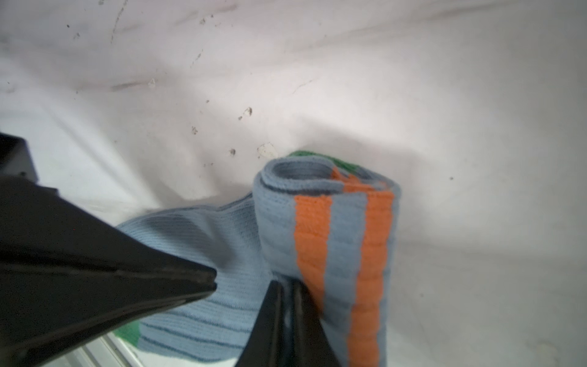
**How far away does the spot at pixel <194, 113> sit from the point where this was shot (mm)? Number only.**
125

**At what distance from the camera does the spot at pixel <361, 305> appear (mm)? Number only.**
70

**Less than 88 mm between the lens and the spot at pixel <184, 12>?**
No.

**Find the depth of the spot at pixel <474, 144>. Report lengths in mm. Number only.**
82

**the depth at the spot at pixel <323, 103> (mm)? Number only.**
99

**How far into the scene is the spot at pixel <461, 296>, counting from the camera (mm)? Number only.**
87

**Find out if the spot at pixel <514, 88> is farther than 130 mm from the camera**
No.

